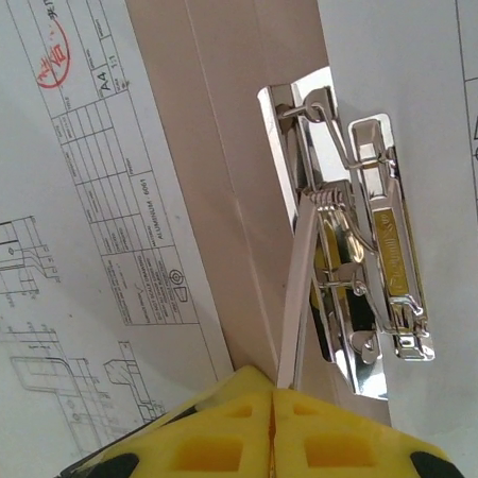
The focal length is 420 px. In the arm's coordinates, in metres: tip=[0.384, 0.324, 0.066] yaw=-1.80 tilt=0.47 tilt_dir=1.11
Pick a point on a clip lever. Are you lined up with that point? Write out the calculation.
Clip lever: at (296, 280)
Going straight down, the gripper lands at: (331, 327)
Gap right in the picture ≈ -0.008 m
Gap up in the picture ≈ 0.018 m
Picture right, in the arm's axes = (cos(yaw), sin(yaw)) = (cos(-1.80), sin(-1.80)) = (-0.227, -0.974)
Picture up, in the arm's axes = (-sin(yaw), cos(yaw)) = (0.974, -0.227)
Move = gap right · picture right + gap up · picture up = -0.008 · (-0.227, -0.974) + 0.018 · (0.974, -0.227) = (0.019, 0.004) m
Goal = tip + move = (0.384, 0.324) + (0.019, 0.004) = (0.403, 0.328) m
Distance to move = √(0.019² + 0.004²) = 0.019 m
Lined up (within 0.02 m)? 0.019 < 0.02, so yes
